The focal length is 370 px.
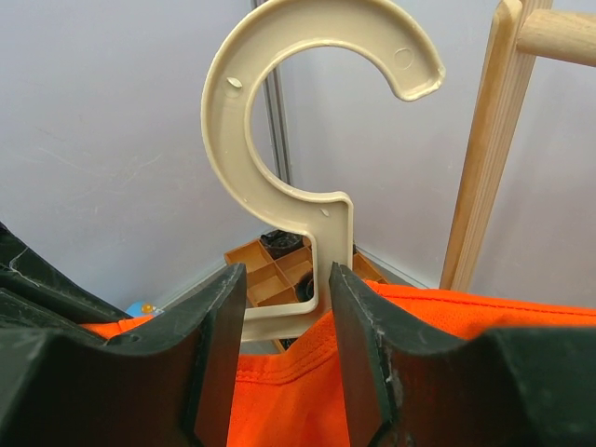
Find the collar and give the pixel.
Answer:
(296,364)

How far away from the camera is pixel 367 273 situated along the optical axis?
79.3cm

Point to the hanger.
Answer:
(225, 121)

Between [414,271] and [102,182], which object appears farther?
[414,271]

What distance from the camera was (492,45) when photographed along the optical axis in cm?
26.0

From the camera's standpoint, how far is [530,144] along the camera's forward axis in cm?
49.4

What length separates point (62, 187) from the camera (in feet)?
2.04

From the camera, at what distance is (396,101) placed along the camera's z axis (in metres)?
0.61

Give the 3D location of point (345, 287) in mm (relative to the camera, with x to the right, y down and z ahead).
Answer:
(16, 18, 113)

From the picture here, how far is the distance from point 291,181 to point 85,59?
0.54 meters

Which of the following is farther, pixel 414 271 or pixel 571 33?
pixel 414 271

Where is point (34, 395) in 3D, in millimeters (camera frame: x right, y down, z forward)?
(-24, 16, 34)

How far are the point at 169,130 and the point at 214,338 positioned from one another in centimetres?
69.1

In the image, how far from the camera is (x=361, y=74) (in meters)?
0.64

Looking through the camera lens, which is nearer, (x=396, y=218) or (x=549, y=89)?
(x=549, y=89)

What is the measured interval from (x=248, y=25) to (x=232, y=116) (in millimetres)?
27

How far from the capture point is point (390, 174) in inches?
27.85

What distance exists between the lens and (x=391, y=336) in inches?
2.88

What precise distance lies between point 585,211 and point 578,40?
1.153ft
